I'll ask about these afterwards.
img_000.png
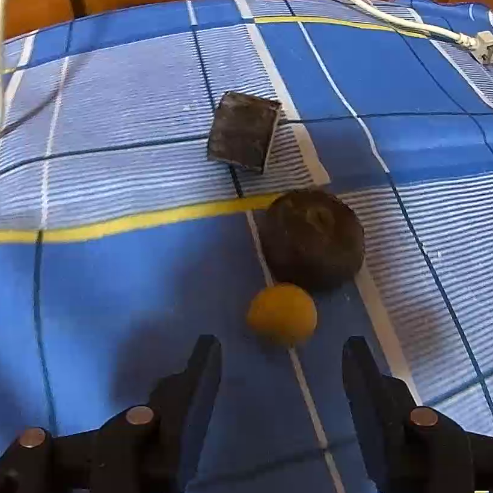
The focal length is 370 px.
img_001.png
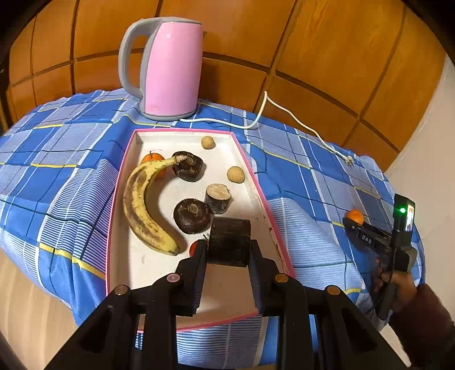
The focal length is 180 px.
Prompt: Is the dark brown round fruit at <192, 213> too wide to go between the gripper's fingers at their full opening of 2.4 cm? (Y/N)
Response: Y

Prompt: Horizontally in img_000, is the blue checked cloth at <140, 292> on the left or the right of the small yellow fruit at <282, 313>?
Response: left

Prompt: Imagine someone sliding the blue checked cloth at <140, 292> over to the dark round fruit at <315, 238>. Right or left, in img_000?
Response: right

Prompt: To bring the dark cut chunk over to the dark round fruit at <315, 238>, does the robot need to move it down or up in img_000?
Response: down

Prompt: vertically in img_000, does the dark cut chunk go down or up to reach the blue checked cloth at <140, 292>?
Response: down

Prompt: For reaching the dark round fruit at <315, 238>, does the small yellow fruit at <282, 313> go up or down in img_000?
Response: up

